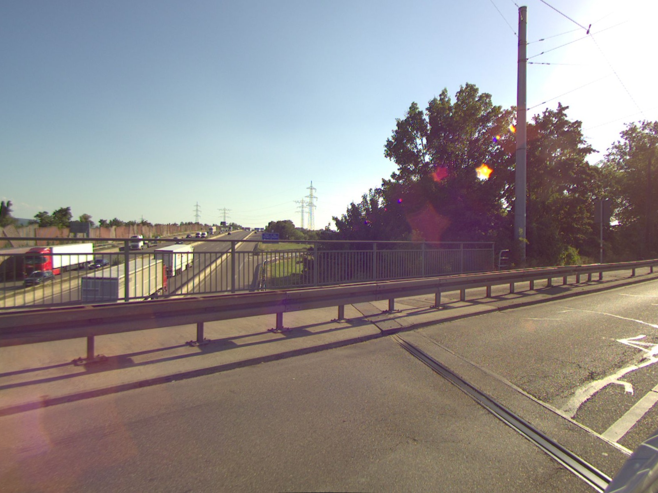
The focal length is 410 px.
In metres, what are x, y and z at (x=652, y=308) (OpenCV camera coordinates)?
(7.81, 1.43, 9.90)

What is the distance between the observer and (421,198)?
21.7 metres

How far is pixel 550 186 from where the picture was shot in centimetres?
2899

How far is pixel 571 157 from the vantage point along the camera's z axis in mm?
28249

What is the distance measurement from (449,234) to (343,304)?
50.1ft

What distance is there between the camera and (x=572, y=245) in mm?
24224

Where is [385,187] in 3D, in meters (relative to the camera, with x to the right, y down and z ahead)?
(3.76, -3.72, 26.76)

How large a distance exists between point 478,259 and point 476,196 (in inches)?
191

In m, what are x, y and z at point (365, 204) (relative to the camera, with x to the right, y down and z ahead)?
(2.10, -2.29, 23.28)

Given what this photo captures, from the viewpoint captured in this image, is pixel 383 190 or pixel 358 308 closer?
pixel 358 308

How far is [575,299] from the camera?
11408 millimetres

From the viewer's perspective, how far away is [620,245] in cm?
3411

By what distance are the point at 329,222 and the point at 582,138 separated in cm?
1847

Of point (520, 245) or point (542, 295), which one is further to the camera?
point (520, 245)

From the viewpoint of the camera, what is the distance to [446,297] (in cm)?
1047

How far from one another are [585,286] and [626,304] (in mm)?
3363

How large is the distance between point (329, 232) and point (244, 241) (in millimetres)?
13362

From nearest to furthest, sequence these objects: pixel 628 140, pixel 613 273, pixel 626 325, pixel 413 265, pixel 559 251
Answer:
1. pixel 626 325
2. pixel 413 265
3. pixel 613 273
4. pixel 559 251
5. pixel 628 140

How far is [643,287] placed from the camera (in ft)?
48.8

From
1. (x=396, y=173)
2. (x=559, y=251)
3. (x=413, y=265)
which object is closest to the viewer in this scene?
(x=413, y=265)

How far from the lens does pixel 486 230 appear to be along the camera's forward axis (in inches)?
815

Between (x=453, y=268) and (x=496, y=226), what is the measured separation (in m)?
7.77

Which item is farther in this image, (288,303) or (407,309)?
(407,309)
